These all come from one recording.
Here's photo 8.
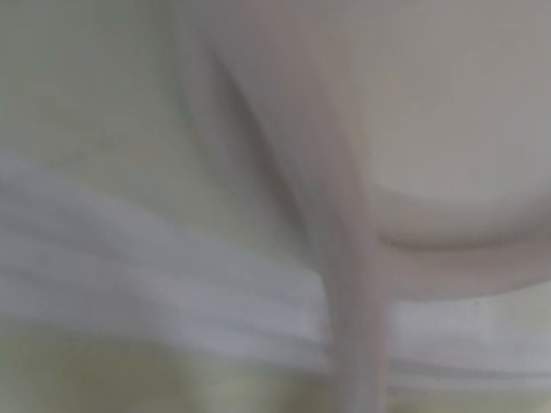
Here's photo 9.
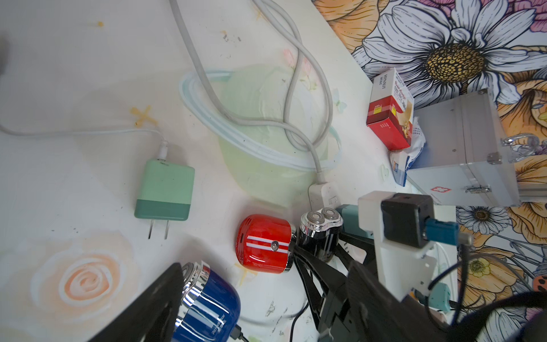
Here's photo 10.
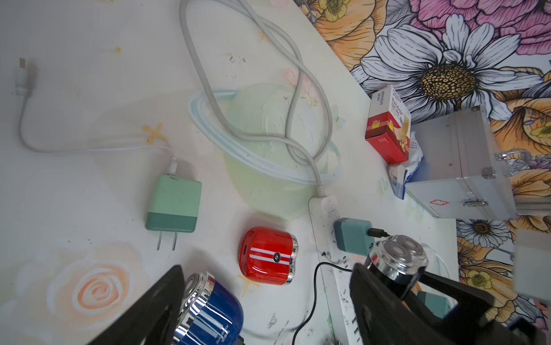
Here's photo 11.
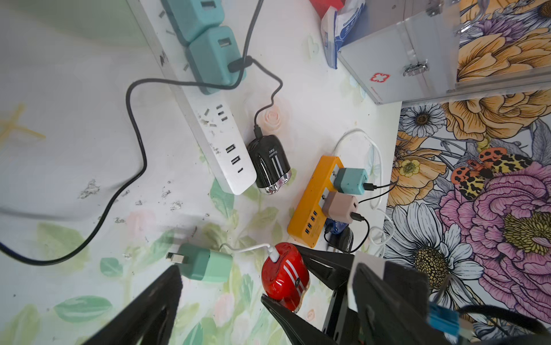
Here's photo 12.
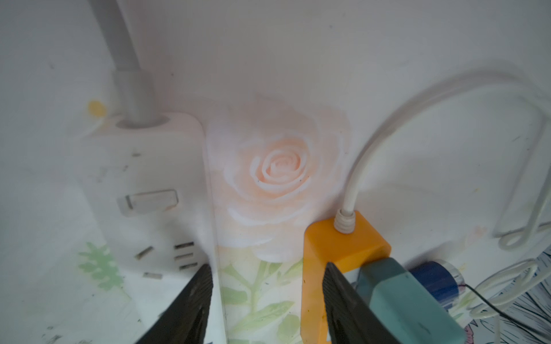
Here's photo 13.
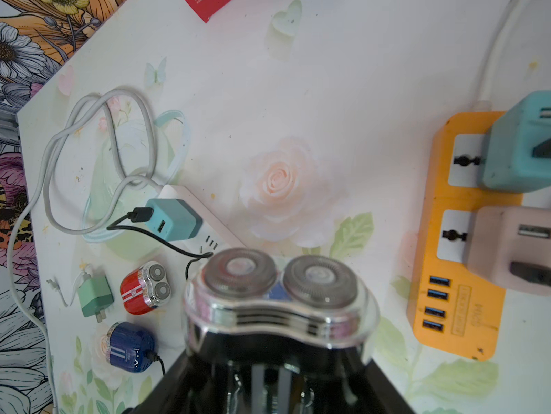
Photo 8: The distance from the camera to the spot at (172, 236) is 6.6 cm.
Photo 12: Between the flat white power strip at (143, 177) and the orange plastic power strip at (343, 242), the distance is 12.2 cm.
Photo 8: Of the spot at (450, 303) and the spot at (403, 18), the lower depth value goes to the spot at (403, 18).
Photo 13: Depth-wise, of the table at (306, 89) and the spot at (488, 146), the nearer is the spot at (488, 146).
